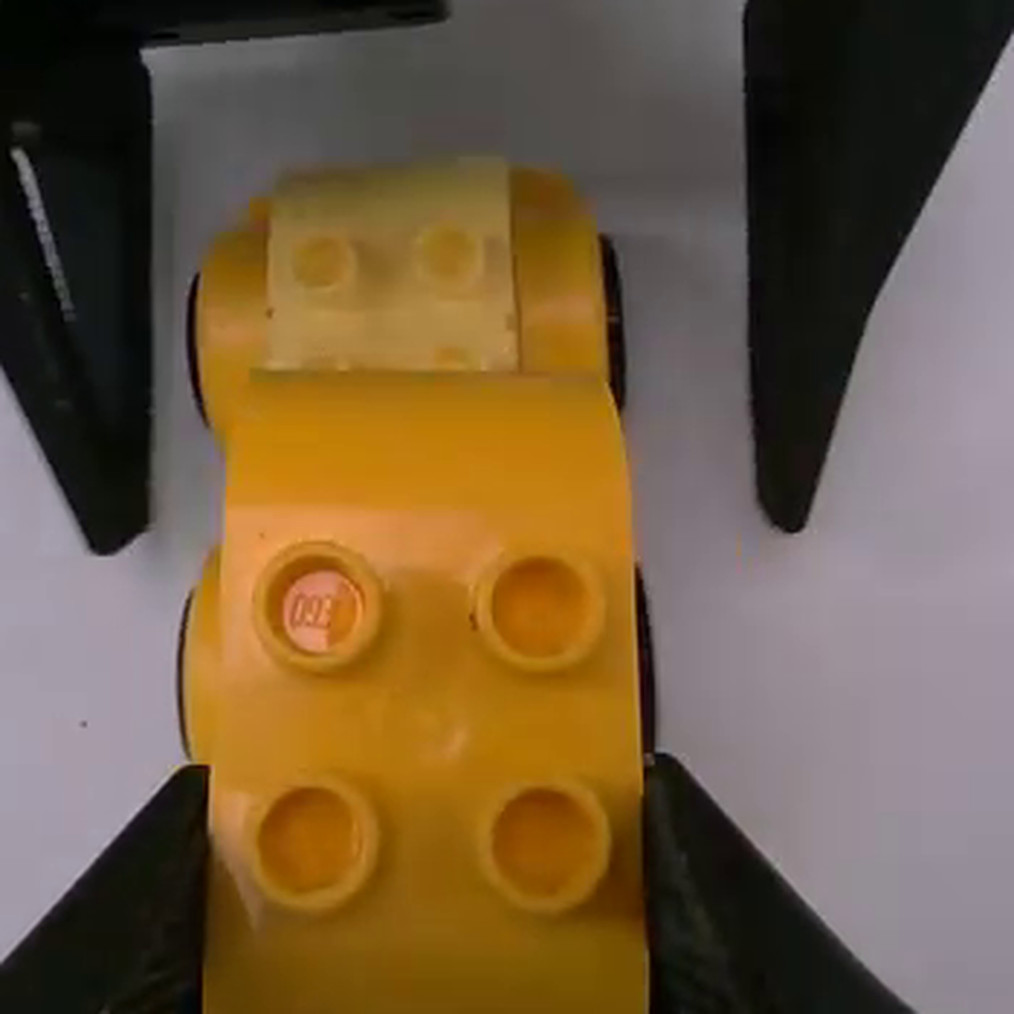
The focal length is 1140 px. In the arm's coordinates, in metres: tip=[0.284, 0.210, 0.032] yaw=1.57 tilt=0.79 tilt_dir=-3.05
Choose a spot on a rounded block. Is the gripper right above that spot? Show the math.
Rounded block: pixel (427, 682)
Spot straight below the gripper: (423, 823)
Gap right in the image ≈ 0.002 m
Gap up in the image ≈ 0.010 m
Image right, in the arm's axes = (cos(yaw), sin(yaw)) = (cos(1.57), sin(1.57)) = (0.001, 1.000)
Image up, in the arm's axes = (-sin(yaw), cos(yaw)) = (-1.000, 0.001)
Move = gap right × image right + gap up × image up = 0.002 × (0.001, 1.000) + 0.010 × (-1.000, 0.001) = (-0.010, 0.002) m
Goal = tip + move = (0.284, 0.210) + (-0.010, 0.002) = (0.274, 0.212) m
Length of the move = √((-0.010)² + 0.002²) = 0.010 m
Lined up (within 0.02 m)? 0.010 < 0.02, so yes
